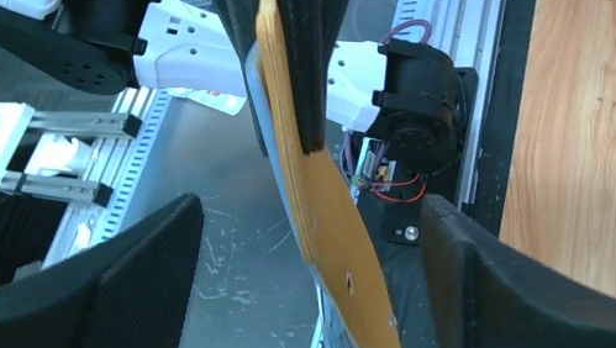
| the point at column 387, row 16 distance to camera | 65.2 cm |
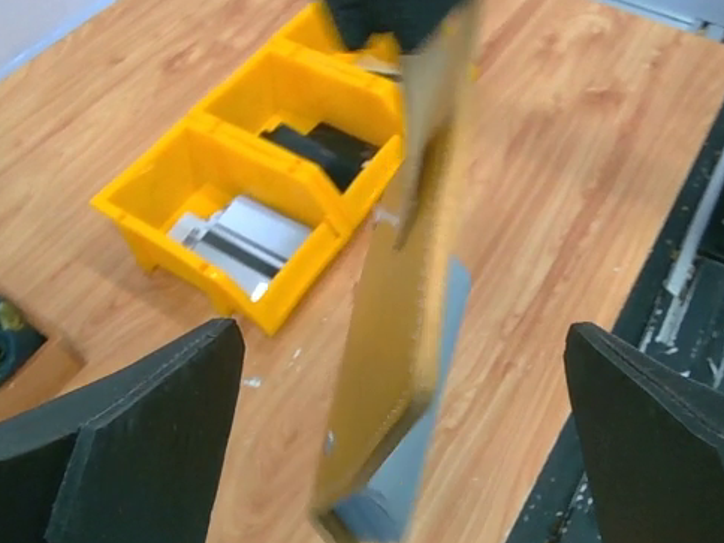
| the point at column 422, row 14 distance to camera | 8.6 cm |
